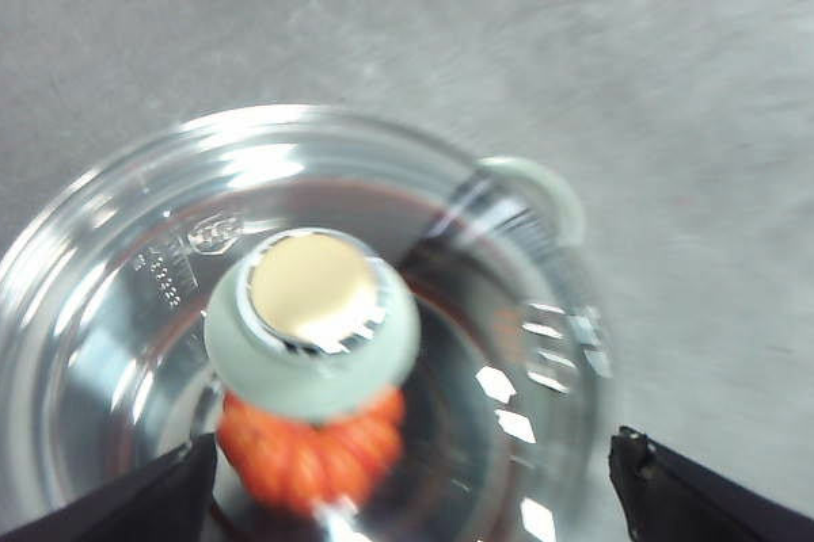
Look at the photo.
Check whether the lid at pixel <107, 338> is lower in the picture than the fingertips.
no

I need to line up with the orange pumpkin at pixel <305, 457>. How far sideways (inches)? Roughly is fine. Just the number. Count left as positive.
2

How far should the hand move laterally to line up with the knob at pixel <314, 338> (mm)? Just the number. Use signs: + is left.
31

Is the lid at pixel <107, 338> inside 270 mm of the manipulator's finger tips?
yes

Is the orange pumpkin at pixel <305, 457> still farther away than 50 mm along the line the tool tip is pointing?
yes

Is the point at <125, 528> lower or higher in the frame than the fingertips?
lower

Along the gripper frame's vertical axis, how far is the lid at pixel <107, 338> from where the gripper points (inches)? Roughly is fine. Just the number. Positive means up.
-1

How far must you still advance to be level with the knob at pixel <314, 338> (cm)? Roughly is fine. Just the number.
6

